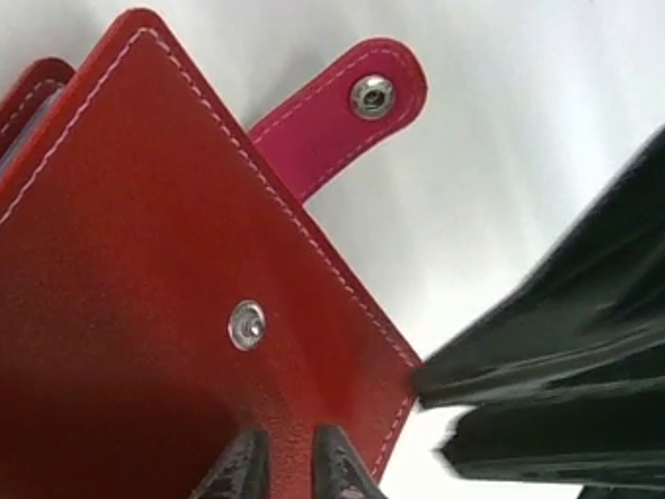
closer to viewer point x=192, y=303 vs point x=26, y=225 ... point x=26, y=225
point x=231, y=205 range from camera ... 13.6 cm
point x=71, y=320 / point x=231, y=205 distance ... 3.3 cm
Distance (point x=26, y=225, point x=174, y=139) ... 2.7 cm
point x=174, y=139 z-depth ... 12.7 cm
nearer of point x=71, y=320 and point x=648, y=61 ... point x=71, y=320
